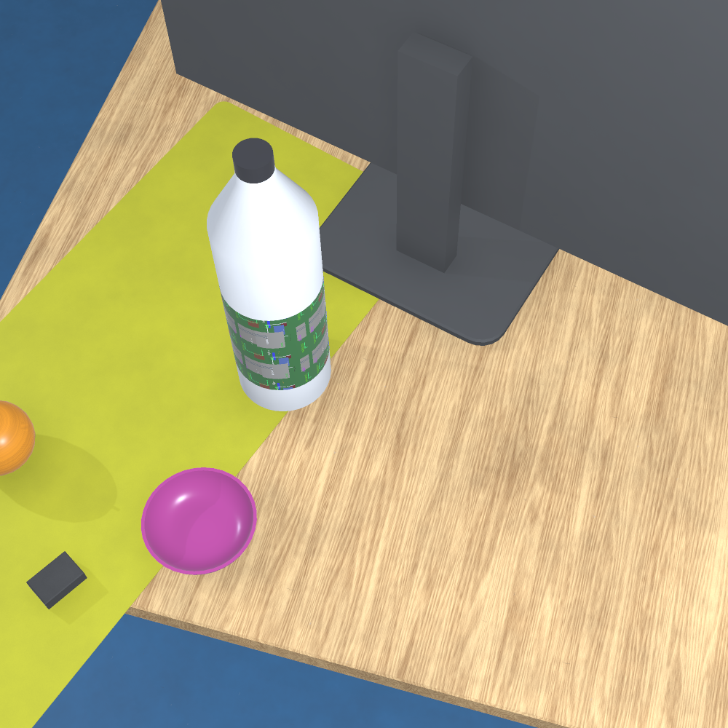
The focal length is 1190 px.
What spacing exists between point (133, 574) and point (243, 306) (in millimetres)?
259

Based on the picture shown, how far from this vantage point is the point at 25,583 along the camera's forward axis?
1.03m

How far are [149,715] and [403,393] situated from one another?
999 millimetres

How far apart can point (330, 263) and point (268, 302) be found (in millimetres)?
240

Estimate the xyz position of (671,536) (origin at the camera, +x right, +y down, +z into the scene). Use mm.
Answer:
(269, 151, 1039)

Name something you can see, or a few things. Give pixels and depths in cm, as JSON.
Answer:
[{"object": "bottle", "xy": [271, 281], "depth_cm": 92.9}, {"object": "bowl", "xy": [199, 520], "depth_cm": 105.0}]

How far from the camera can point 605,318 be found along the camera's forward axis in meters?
1.16

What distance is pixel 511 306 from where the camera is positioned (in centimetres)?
115.3

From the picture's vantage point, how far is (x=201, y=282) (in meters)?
1.19

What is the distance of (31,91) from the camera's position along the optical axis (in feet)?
8.44

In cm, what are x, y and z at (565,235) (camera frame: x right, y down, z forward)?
(18.1, -11.6, 106.9)

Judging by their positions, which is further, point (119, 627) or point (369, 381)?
point (119, 627)

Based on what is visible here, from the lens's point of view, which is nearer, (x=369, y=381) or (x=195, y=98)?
(x=369, y=381)

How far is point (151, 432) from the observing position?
1.10 meters

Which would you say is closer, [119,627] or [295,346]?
[295,346]

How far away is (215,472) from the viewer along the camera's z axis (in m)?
1.05

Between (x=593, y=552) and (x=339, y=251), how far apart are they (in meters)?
0.39

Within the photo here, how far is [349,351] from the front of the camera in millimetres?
1143
